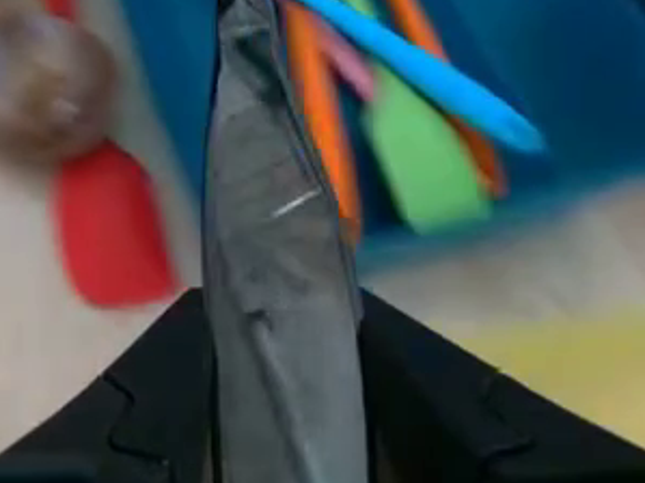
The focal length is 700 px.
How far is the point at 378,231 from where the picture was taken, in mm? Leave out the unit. 284
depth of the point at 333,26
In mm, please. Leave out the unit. 305
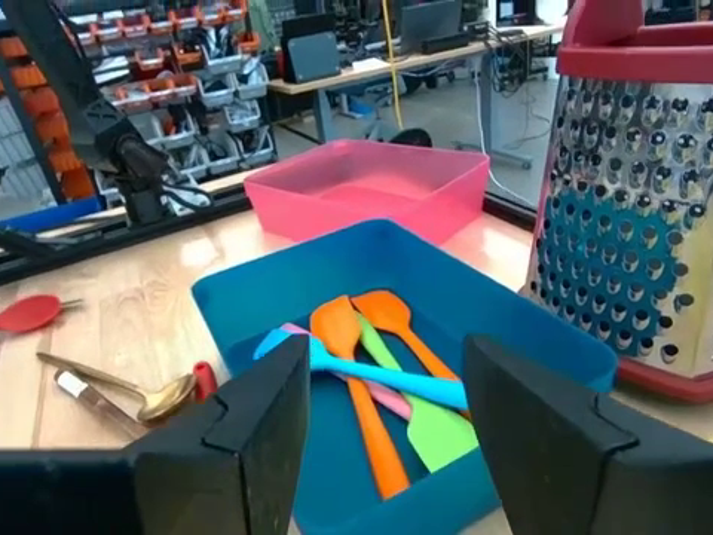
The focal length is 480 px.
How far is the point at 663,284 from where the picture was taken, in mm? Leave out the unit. 277
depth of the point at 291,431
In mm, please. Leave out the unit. 83
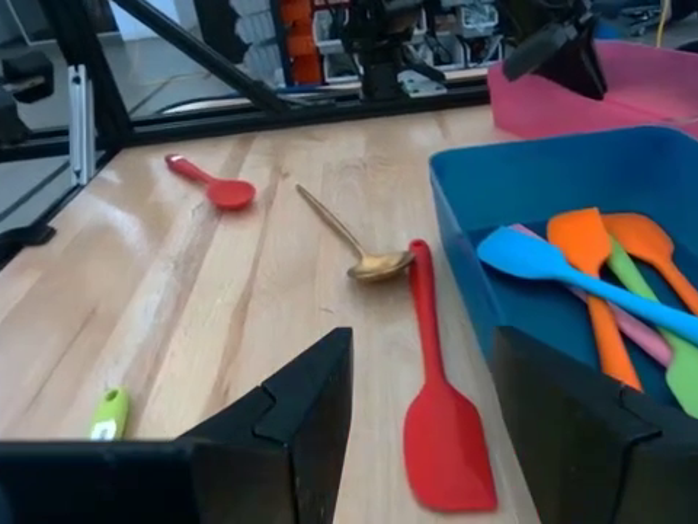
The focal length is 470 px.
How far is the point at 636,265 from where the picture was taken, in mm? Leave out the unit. 310
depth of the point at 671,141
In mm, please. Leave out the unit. 331
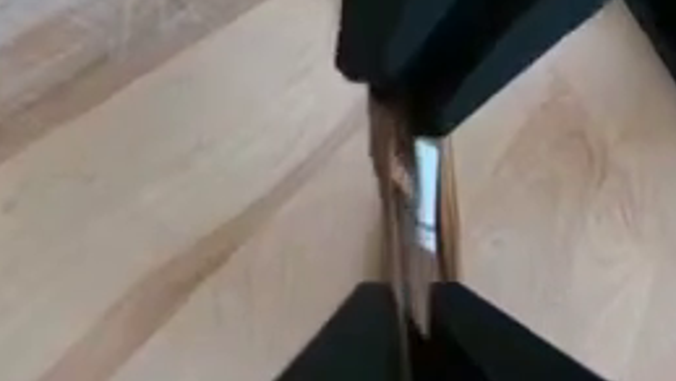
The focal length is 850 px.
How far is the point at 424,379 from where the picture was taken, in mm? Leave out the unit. 101
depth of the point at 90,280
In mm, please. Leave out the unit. 175
